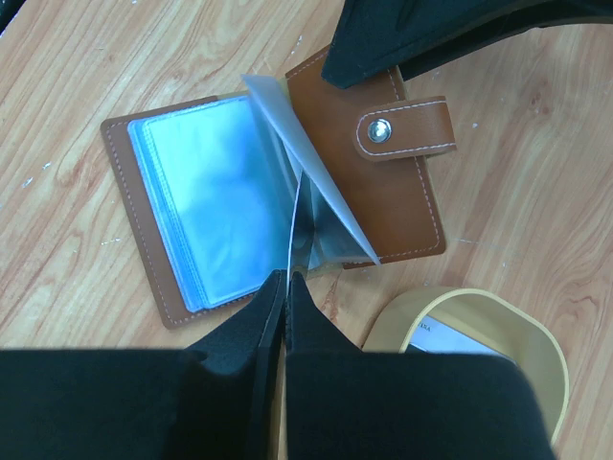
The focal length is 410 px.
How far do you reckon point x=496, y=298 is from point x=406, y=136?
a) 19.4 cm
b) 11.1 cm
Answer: b)
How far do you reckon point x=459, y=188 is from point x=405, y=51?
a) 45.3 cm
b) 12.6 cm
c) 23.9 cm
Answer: b)
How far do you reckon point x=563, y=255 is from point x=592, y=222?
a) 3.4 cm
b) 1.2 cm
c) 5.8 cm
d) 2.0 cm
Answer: a)
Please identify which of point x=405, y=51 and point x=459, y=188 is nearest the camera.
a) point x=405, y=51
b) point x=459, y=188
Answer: a)
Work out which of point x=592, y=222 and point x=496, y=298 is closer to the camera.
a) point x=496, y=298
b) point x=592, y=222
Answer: a)
